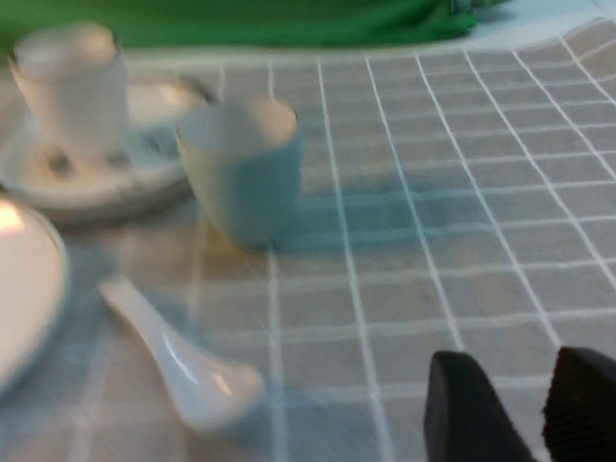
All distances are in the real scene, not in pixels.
How far is the spot at pixel 206,296 to the spot at pixel 436,158?
Best guess: 21.4 cm.
how far between the spot at pixel 253,336 and the spot at pixel 509,20
I'd say 52.0 cm.
the spot at pixel 509,20 vs the spot at pixel 359,368, which is further away
Probably the spot at pixel 509,20.
Estimate depth: the spot at pixel 253,336.
About 32.4 cm.
At what distance from the camera does the spot at pixel 436,158 appear?
About 45.5 cm from the camera.
Kindly provide the distance between the spot at pixel 54,128 and the spot at pixel 359,368.
roughly 28.5 cm
